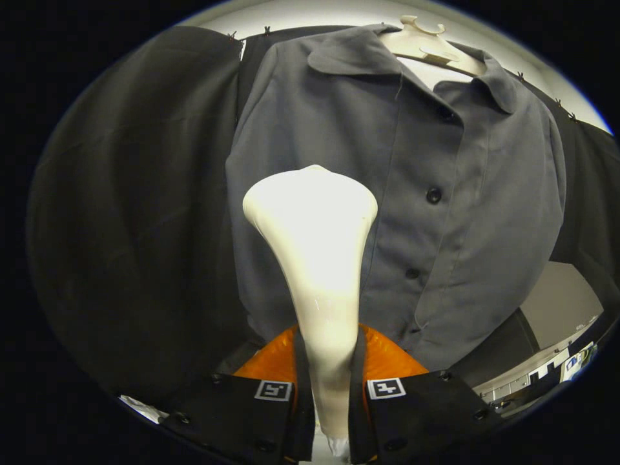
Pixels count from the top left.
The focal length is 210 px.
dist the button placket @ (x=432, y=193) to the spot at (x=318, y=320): 17.2 centimetres
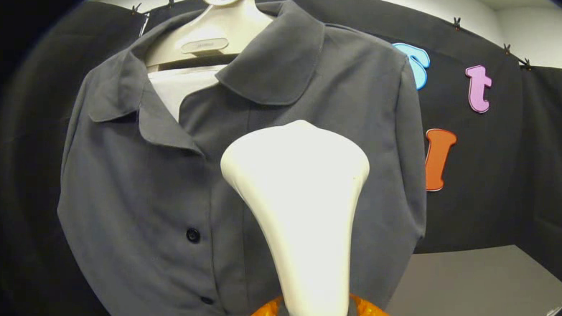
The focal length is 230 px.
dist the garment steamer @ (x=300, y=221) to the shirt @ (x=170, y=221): 15.5 centimetres
